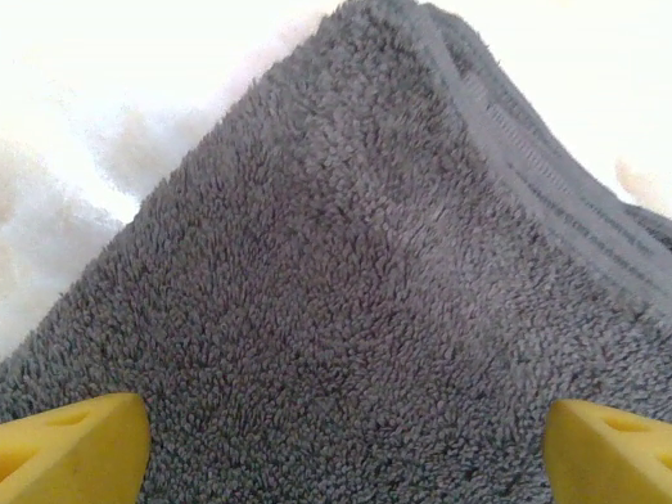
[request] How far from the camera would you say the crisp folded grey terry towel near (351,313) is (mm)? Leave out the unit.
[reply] 146
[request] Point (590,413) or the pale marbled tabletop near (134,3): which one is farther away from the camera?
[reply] pale marbled tabletop near (134,3)
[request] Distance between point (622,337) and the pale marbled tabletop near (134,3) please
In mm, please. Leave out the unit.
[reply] 186
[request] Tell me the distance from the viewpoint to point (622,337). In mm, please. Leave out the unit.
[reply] 162
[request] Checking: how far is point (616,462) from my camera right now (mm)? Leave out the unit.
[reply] 71
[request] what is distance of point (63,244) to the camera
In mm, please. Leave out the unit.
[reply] 146
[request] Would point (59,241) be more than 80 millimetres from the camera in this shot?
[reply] Yep.
